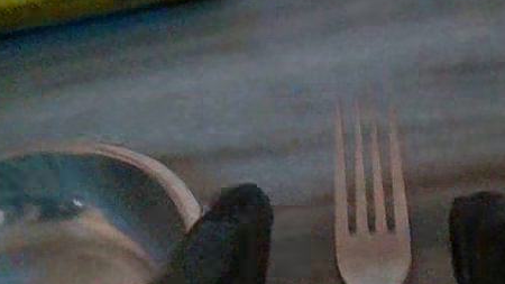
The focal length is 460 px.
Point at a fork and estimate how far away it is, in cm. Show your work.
Pixel: (372, 257)
Edge pixels: (344, 281), (405, 278)
Apparent span = √((405 - 344)² + (281 - 278)²) = 61 px
Real span ≈ 1.6 cm
Depth = focal length × real span / apparent span = 460 × 1.6 / 61 = 12.1 cm
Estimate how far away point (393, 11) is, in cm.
22.8
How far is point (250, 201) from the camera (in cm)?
9.2
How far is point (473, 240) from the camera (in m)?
0.09
